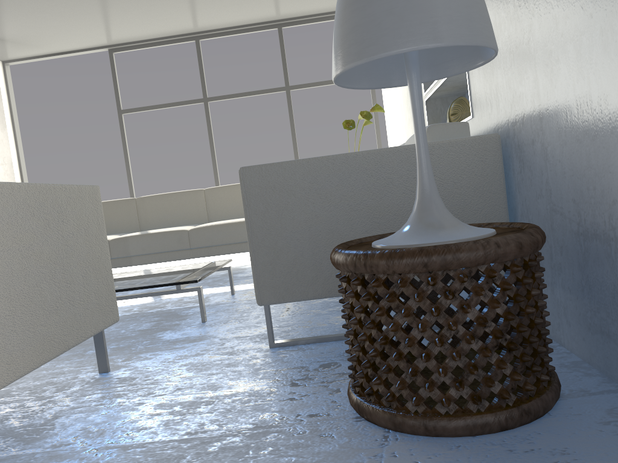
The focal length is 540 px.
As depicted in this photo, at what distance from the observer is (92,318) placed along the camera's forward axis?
153cm

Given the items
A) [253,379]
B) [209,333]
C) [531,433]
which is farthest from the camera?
[209,333]

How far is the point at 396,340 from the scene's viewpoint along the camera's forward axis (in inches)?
54.0

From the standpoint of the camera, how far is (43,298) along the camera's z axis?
4.25 ft

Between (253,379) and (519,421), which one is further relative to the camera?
(253,379)

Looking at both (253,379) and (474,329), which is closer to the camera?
(474,329)

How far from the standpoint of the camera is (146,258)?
12.3ft

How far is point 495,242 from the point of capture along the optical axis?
0.96m

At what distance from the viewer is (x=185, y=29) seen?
596 cm

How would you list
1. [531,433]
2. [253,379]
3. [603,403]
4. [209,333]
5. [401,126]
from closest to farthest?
1. [531,433]
2. [603,403]
3. [253,379]
4. [209,333]
5. [401,126]

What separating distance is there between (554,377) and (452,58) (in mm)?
742

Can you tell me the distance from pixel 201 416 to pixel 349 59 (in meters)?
0.86

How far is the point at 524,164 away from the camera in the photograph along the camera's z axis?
4.95 ft

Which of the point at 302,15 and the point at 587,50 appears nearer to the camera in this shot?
the point at 587,50

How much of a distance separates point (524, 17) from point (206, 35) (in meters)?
5.33

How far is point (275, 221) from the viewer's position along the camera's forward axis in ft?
5.43

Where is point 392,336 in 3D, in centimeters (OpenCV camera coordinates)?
(16, 20, 102)

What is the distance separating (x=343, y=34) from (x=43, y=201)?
0.85m

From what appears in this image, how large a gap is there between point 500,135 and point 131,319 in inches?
72.5

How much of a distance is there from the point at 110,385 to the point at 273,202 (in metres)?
0.72

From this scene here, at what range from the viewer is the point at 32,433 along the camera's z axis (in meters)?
1.27

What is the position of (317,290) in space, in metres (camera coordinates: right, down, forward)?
(0.03, 0.18, 1.66)

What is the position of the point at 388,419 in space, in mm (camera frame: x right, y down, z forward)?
(153, 363, 1031)
